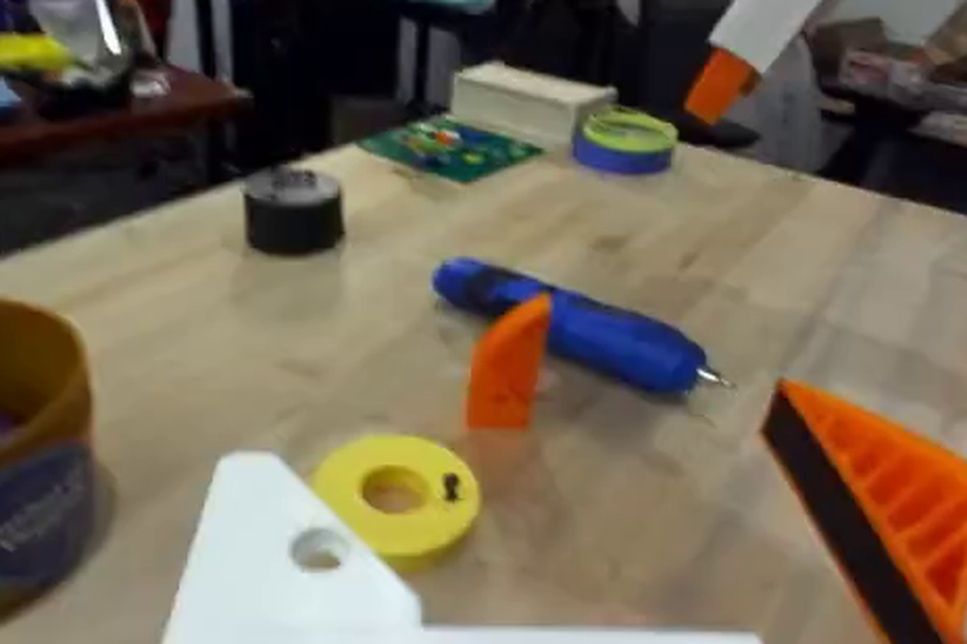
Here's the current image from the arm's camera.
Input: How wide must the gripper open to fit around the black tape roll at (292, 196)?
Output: I'd put it at 7.8 centimeters.
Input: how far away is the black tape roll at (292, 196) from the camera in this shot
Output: The camera is 63.6 centimeters from the black tape roll at (292, 196).
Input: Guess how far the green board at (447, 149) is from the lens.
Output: Somewhere near 88.4 centimeters.
